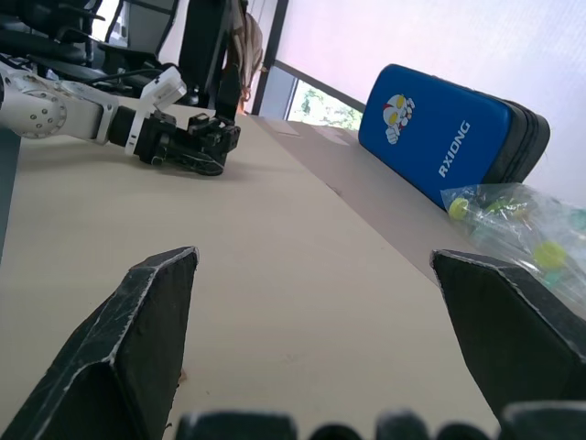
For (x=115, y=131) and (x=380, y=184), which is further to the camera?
(x=380, y=184)

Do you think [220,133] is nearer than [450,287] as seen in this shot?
No

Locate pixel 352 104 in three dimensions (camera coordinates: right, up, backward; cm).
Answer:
(20.4, 38.8, -124.3)

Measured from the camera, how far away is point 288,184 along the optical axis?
526 millimetres

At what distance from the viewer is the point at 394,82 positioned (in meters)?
0.755

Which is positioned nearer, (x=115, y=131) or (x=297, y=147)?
(x=115, y=131)

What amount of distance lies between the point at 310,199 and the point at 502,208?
11.12 inches

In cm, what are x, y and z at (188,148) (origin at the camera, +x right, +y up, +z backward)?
(-13.3, 8.5, -45.0)

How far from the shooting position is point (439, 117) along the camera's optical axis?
0.643 metres

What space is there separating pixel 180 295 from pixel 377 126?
0.761m

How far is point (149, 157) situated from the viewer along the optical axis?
17.32 inches

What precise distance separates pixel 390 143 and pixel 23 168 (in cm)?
62.1

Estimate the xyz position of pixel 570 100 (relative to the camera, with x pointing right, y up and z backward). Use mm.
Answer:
(611, 257, -785)

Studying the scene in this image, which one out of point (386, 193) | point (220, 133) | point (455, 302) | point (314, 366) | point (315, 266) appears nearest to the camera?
point (455, 302)

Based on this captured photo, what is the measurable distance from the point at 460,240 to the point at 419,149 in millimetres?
216

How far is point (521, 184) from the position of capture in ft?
1.821

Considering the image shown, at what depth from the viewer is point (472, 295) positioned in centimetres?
8.4

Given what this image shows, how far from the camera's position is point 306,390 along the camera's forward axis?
236 mm

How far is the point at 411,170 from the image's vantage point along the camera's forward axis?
687 millimetres

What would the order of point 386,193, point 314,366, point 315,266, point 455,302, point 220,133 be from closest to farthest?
point 455,302, point 314,366, point 315,266, point 220,133, point 386,193

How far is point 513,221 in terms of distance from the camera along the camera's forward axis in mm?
502

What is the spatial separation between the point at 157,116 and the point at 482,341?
0.434 meters

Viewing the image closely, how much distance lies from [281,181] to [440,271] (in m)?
0.434
